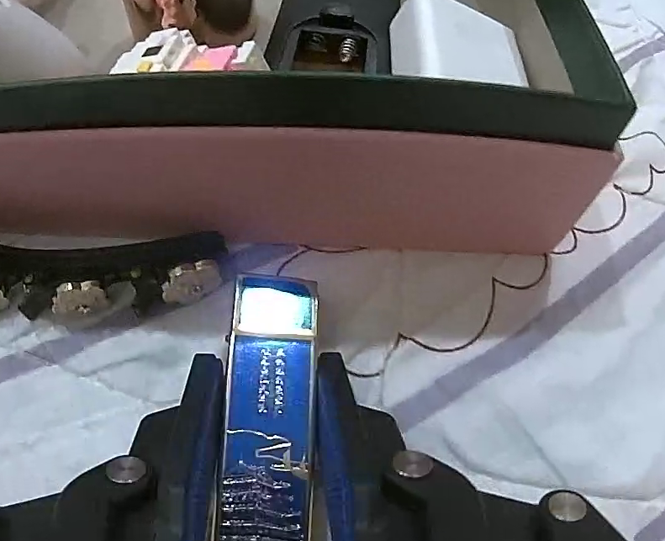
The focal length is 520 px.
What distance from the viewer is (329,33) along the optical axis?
0.143 meters

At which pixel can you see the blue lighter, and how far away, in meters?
(270, 448), 0.097 meters

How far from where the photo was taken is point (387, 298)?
0.126 metres

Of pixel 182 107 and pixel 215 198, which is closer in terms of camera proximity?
pixel 182 107

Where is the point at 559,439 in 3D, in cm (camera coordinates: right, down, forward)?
(5.5, 4.0, 11.1)

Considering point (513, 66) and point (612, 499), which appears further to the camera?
point (513, 66)

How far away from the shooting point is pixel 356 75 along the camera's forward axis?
0.280 ft

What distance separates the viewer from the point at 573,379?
118 mm

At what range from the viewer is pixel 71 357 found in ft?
0.373

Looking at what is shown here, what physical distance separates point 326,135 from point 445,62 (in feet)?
0.150

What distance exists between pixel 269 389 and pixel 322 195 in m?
0.043

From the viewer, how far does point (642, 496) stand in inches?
4.10

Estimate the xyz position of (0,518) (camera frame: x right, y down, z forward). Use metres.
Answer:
(-0.050, 0.040, 0.062)

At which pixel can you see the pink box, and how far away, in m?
[182,188], 0.109 m

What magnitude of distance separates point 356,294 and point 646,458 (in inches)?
3.47

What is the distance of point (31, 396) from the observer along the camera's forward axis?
0.108 m

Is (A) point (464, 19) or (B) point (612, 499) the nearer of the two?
(B) point (612, 499)

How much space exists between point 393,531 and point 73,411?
0.080 m

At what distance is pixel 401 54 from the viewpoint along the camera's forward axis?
132 millimetres
